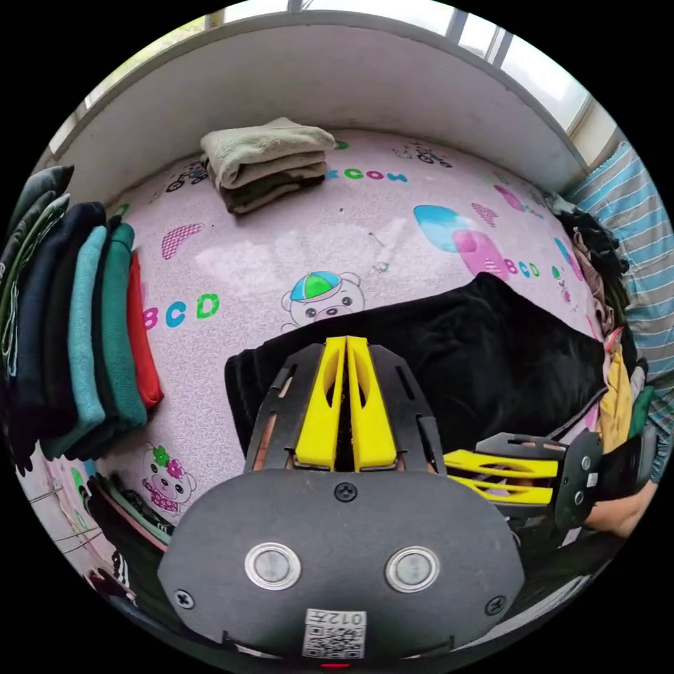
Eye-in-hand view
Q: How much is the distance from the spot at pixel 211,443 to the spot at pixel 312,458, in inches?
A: ~9.0 inches
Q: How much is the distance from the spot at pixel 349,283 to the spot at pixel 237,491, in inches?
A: ~10.5 inches
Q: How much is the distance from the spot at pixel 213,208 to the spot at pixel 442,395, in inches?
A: ~20.4 inches
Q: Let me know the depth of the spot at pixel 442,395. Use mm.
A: ~227 millimetres
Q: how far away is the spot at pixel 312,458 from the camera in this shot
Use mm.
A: ~61 millimetres
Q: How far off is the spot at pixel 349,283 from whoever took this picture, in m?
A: ~0.273 metres
